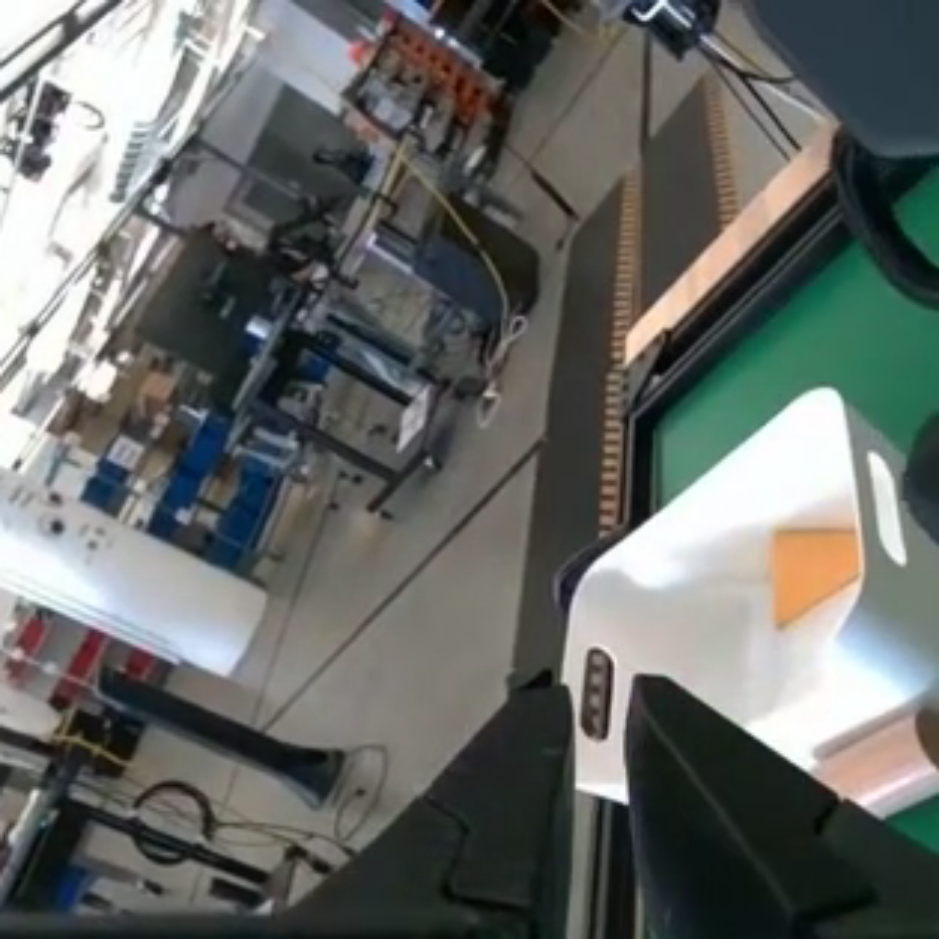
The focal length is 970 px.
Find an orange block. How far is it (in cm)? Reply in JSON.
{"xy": [812, 552], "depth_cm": 50.4}
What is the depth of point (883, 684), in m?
0.373
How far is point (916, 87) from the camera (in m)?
0.162
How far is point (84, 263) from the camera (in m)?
4.715
